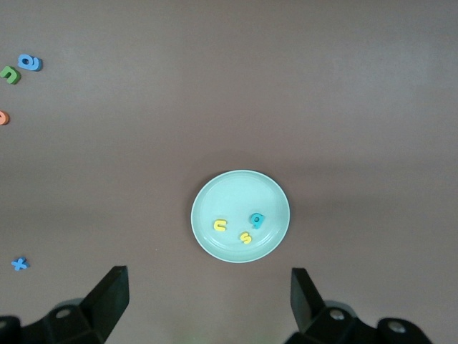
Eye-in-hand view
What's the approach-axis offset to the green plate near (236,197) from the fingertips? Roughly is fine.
The green plate near (236,197) lies ahead of the gripper tips, along the gripper axis, by 40 cm.
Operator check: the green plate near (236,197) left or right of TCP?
The green plate near (236,197) is positioned to the gripper's right.
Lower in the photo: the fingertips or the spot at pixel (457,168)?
In the photo, the fingertips appear lower than the spot at pixel (457,168).
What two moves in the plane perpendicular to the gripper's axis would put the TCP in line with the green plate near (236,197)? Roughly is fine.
In the tool frame, pointing the fingers straight at the green plate near (236,197) calls for a shift of 3 cm right and 4 cm down.
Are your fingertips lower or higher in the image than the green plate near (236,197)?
The fingertips are lower in the image.
